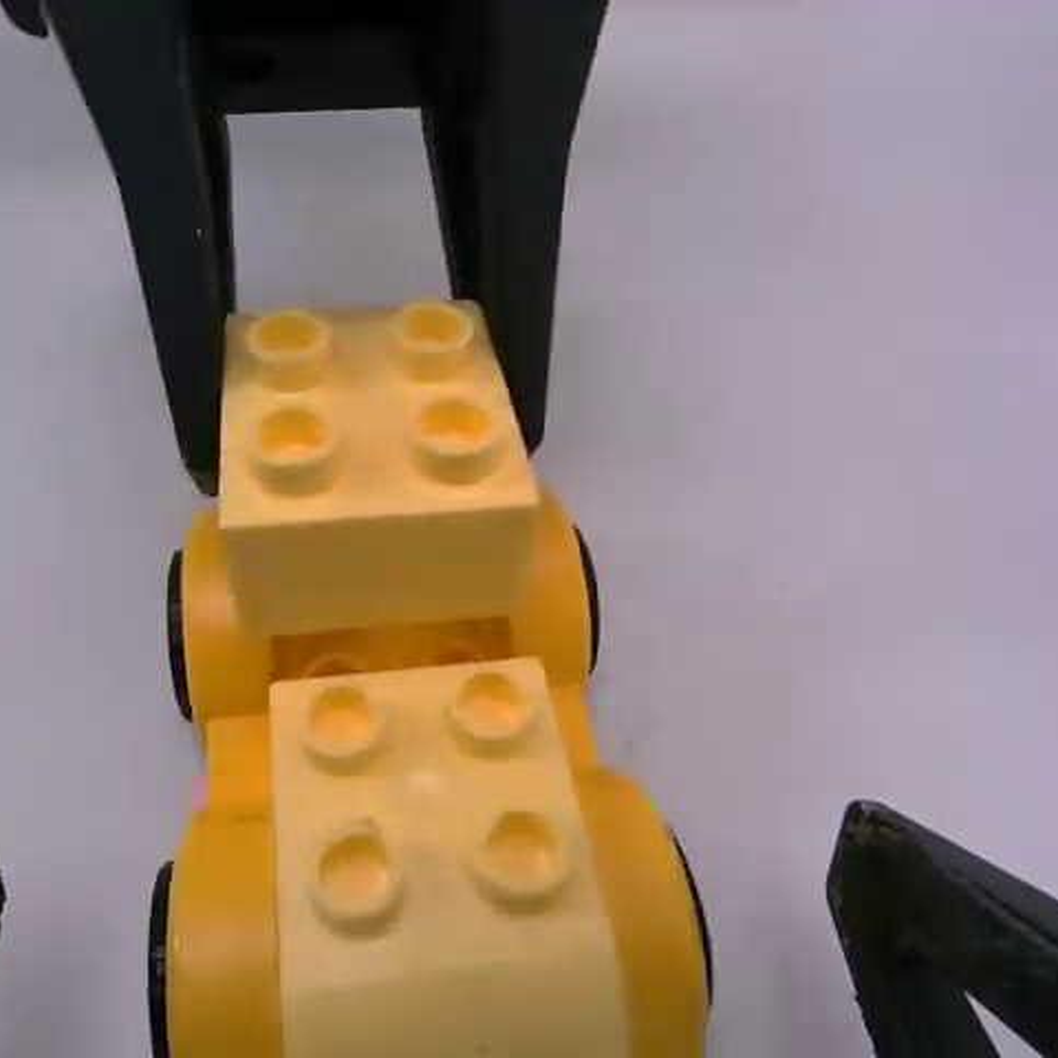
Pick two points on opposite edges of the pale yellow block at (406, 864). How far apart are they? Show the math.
True span ≈ 3.1 cm
Endpoints: (276, 870), (590, 857)
Span in pixels = √((590 − 276)² + (870 − 857)²) = 314 px
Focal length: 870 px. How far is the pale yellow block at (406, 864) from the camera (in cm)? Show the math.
Distance = focal length × true span / span in pixels = 870 × 3.1 / 314 = 8.6 cm
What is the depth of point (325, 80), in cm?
14.6
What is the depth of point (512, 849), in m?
0.085
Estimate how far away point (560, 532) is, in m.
0.122
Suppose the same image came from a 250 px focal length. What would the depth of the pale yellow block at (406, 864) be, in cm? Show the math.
Distance = focal length × true span / span in pixels = 250 × 3.1 / 314 = 2.5 cm
